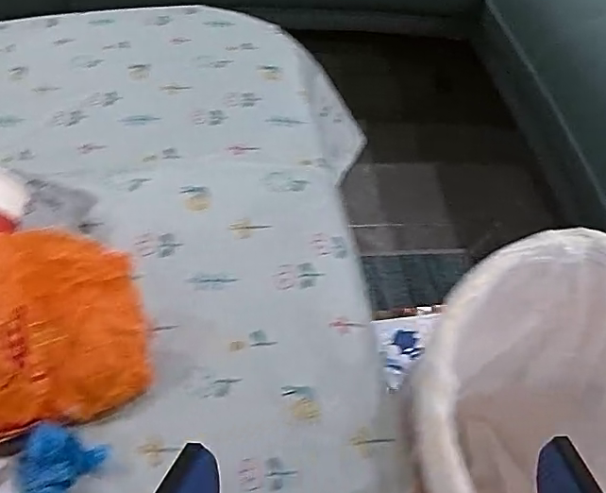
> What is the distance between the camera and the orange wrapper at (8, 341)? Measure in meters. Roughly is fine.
Looks like 0.22 meters.
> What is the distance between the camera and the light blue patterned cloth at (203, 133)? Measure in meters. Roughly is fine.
Looks like 0.37 meters.
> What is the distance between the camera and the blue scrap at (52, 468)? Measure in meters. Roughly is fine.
Looks like 0.22 meters.
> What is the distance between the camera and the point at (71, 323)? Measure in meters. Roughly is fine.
Looks like 0.24 meters.
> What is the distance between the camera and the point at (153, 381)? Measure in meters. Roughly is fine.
Looks like 0.26 meters.
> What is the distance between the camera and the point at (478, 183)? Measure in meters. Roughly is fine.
Looks like 1.02 meters.
